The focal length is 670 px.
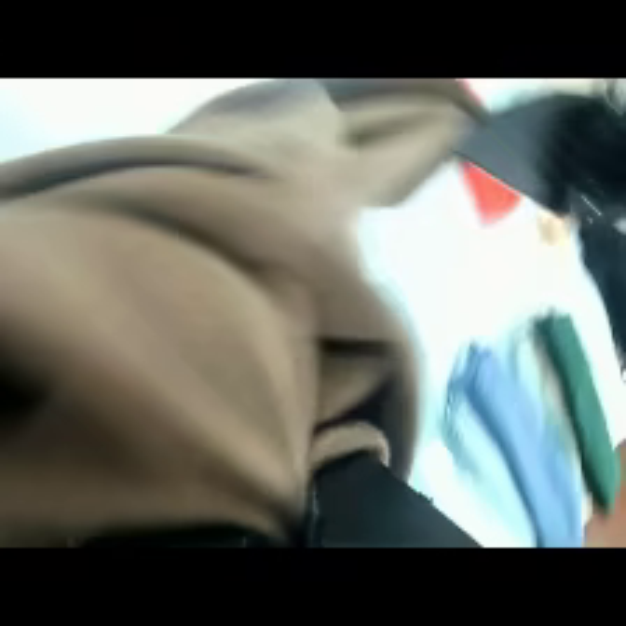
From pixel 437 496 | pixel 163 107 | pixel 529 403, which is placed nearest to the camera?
pixel 163 107

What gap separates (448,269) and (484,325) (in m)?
0.113

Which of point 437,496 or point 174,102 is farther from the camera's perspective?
point 437,496

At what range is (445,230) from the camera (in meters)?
1.027

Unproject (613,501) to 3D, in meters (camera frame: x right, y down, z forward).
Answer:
(0.545, 0.302, 1.137)

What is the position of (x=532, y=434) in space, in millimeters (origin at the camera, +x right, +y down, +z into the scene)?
(353, 163, 985)

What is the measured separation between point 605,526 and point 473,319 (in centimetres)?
44.9

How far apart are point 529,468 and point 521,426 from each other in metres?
0.059

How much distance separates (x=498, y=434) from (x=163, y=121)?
617mm

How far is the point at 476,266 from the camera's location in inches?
42.50

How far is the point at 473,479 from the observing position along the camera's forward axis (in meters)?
0.884

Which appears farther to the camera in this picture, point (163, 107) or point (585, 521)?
point (585, 521)

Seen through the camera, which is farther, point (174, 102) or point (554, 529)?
point (554, 529)

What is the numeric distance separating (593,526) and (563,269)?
54.6cm

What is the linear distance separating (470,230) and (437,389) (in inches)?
13.78

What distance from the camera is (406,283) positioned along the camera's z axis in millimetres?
882

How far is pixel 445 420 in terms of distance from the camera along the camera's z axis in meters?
0.868

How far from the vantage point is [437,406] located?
33.83 inches

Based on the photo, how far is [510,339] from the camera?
1086mm

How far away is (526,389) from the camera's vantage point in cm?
102.4

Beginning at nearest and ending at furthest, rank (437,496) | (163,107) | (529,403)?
1. (163,107)
2. (437,496)
3. (529,403)

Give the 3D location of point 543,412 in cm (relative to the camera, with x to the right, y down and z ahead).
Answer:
(39.4, 13.8, 105.0)

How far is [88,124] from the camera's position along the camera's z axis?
53.3 centimetres
